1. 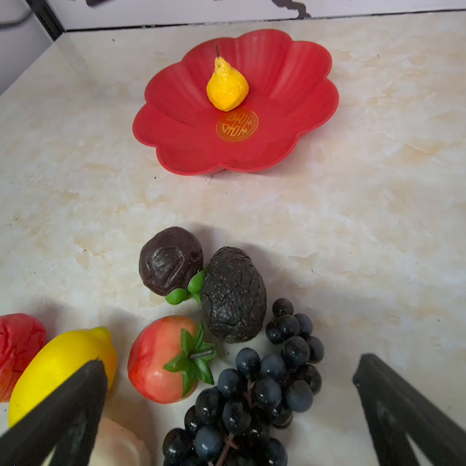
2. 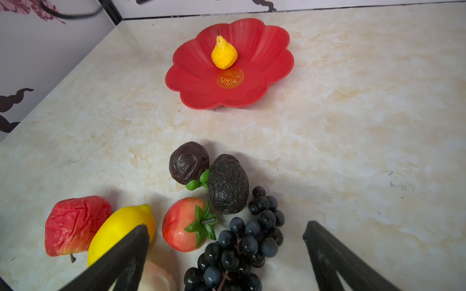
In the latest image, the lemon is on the left.
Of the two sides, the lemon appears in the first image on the left.
